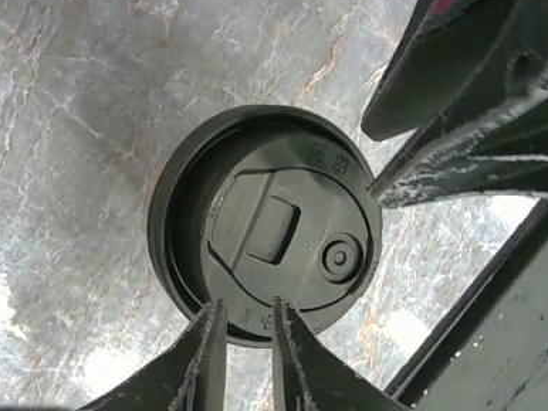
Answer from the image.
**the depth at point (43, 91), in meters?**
~0.252 meters

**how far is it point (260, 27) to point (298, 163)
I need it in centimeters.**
~12.9 centimeters

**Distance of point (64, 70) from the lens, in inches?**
~10.0 inches

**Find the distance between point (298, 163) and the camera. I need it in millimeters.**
~184 millimeters

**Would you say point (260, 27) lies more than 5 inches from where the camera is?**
Yes

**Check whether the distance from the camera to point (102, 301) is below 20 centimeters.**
No

